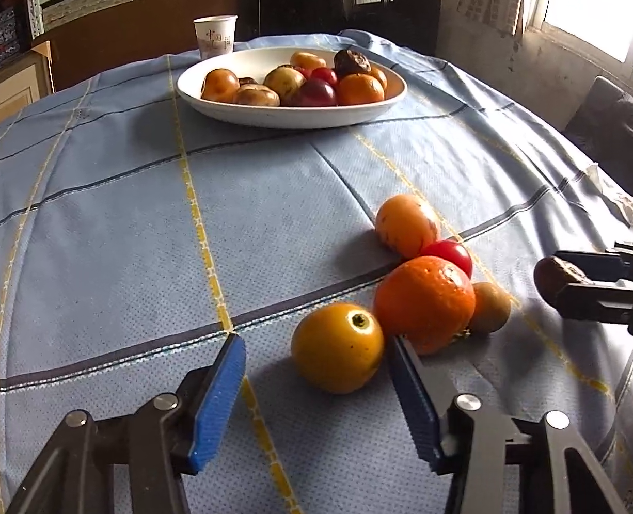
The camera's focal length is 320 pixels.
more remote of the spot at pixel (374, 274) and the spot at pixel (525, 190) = spot at pixel (525, 190)
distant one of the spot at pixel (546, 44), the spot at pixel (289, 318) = spot at pixel (546, 44)
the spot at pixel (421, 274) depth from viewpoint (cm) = 12.4
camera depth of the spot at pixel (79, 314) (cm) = 14.1
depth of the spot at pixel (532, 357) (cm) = 13.8
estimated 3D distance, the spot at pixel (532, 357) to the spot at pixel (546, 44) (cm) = 160.8
